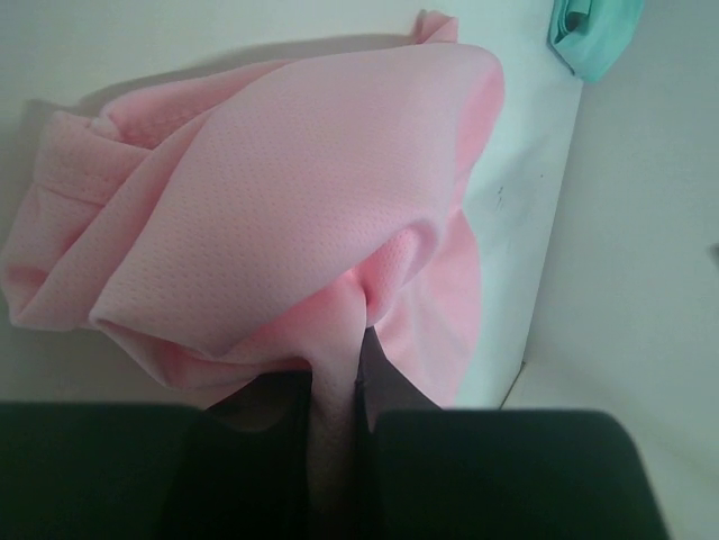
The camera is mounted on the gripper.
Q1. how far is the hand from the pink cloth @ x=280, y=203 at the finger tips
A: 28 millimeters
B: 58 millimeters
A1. B

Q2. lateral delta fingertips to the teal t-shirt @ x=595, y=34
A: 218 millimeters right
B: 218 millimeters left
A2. A

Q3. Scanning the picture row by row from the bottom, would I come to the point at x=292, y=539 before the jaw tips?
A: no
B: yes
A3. B

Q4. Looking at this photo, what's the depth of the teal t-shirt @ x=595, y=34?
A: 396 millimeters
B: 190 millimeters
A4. A

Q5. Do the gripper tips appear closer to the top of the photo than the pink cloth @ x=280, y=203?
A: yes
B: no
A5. B

